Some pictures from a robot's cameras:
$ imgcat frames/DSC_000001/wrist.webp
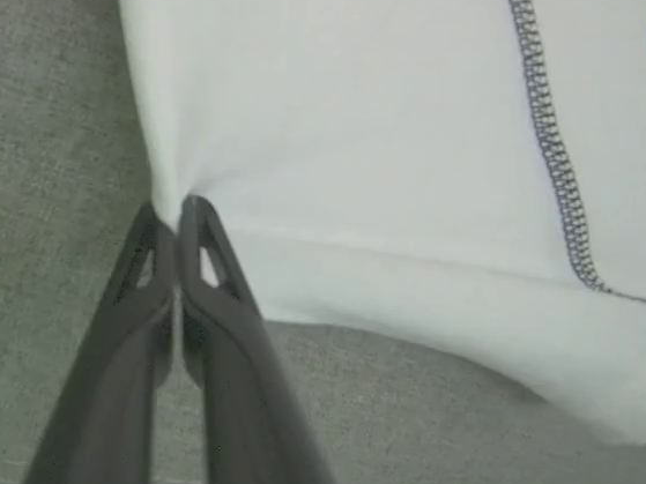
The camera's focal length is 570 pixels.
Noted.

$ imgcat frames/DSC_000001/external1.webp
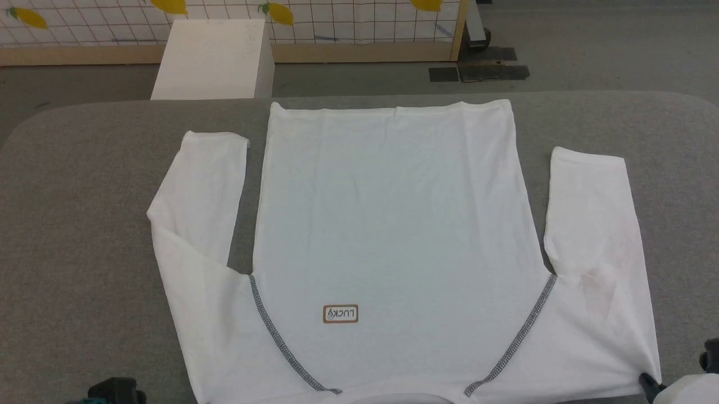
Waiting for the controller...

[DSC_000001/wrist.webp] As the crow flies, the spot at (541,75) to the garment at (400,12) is 5.3 centimeters.
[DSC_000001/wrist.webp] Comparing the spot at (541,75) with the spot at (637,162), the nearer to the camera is the spot at (541,75).
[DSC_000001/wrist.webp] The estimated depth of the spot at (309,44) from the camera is 12.6 centimeters.
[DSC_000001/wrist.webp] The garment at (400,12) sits 14.1 centimeters from the camera.
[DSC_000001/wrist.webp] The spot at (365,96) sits 13.9 centimeters from the camera.
